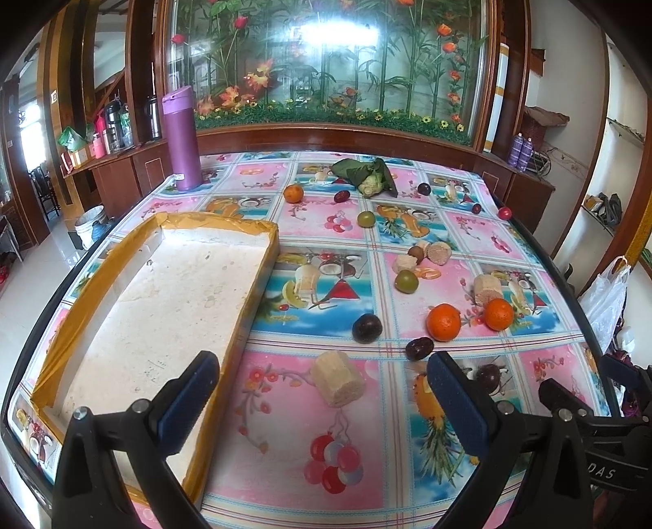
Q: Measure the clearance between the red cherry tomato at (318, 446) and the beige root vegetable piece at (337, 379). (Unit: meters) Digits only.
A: 0.02
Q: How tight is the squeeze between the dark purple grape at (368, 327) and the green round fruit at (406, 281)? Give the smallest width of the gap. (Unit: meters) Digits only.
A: 0.06
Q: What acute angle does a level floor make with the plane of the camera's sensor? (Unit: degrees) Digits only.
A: 49
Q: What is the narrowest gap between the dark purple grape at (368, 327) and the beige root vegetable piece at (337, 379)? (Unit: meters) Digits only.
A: 0.03
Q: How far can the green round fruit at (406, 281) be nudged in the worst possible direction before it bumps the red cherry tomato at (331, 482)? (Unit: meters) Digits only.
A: 0.18
